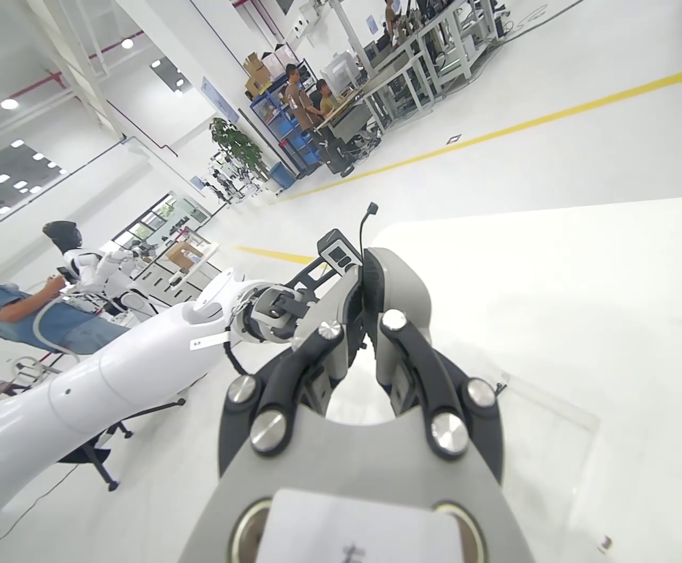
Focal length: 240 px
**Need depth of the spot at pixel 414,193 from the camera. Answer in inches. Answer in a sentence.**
The spot at pixel 414,193 sits 84.5 inches from the camera.

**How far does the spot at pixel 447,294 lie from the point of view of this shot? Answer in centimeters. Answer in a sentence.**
In this image, the depth of the spot at pixel 447,294 is roughly 40.8 centimeters.

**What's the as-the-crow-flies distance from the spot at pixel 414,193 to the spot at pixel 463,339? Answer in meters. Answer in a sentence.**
From the spot at pixel 414,193 to the spot at pixel 463,339 it is 1.981 meters.

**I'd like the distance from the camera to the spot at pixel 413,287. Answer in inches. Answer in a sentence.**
Along the camera's viewing axis, the spot at pixel 413,287 is 3.9 inches out.

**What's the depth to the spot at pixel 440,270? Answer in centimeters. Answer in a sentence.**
In camera coordinates, the spot at pixel 440,270 has a depth of 45.9 centimeters.

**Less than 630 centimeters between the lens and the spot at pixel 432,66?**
yes

